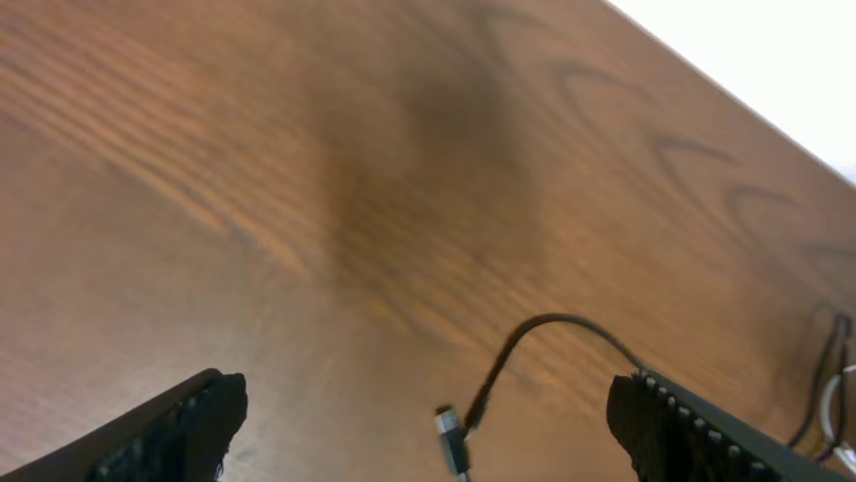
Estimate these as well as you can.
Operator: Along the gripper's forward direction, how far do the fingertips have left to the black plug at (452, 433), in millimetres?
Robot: Roughly 135 mm
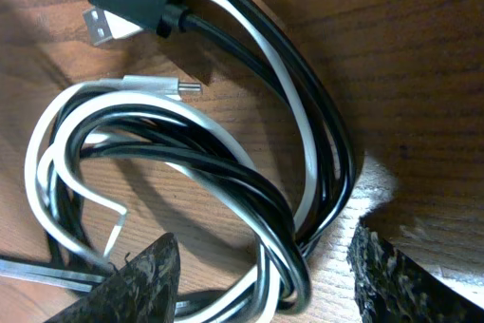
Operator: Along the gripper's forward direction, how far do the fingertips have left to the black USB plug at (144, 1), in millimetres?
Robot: Roughly 29 mm
